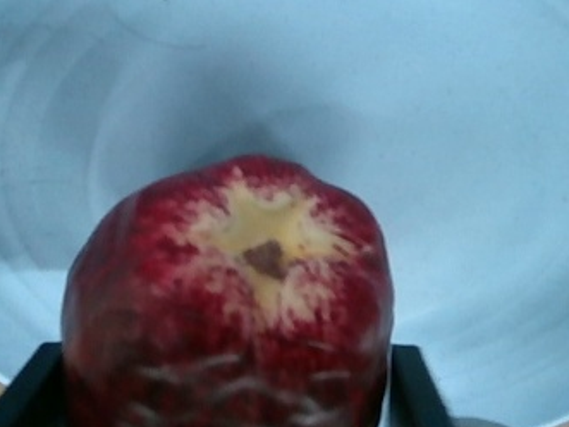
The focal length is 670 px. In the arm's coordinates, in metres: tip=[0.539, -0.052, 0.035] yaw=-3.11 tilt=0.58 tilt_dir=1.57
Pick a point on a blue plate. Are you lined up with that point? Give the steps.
Blue plate: pixel (542, 117)
Going straight down, the gripper lands at: (237, 264)
Offset right in the image ~ 0.073 m
Offset up in the image ~ 0.060 m
Image right, in the arm's axes = (cos(yaw), sin(yaw)) = (cos(-3.11), sin(-3.11)) = (-1.000, -0.032)
Image up, in the arm's axes = (-sin(yaw), cos(yaw)) = (0.032, -1.000)
Move = offset right * image right + offset up * image up = 0.073 * (-1.000, -0.032) + 0.060 * (0.032, -1.000) = (-0.071, -0.062) m
Target = tip + move = (0.539, -0.052) + (-0.071, -0.062) = (0.468, -0.114) m
Distance to move = sqrt((-0.071)**2 + (-0.062)**2) = 0.094 m
Lined up (within 0.02 m)? 0.094 >= 0.02, so no
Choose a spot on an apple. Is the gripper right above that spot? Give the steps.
Apple: pixel (227, 346)
Going straight down, the gripper lands at: (237, 264)
Offset right in the image ~ 0.004 m
Offset up in the image ~ 0.055 m (measured in the arm's xy plane; from this camera angle, the point appears below the landing spot)
Image right, in the arm's axes = (cos(yaw), sin(yaw)) = (cos(-3.11), sin(-3.11)) = (-1.000, -0.032)
Image up, in the arm's axes = (-sin(yaw), cos(yaw)) = (0.032, -1.000)
Move = offset right * image right + offset up * image up = 0.004 * (-1.000, -0.032) + 0.055 * (0.032, -1.000) = (-0.002, -0.055) m
Target = tip + move = (0.539, -0.052) + (-0.002, -0.055) = (0.537, -0.107) m
Distance to move = sqrt((-0.002)**2 + (-0.055)**2) = 0.055 m
Lined up (within 0.02 m)? 0.055 >= 0.02, so no
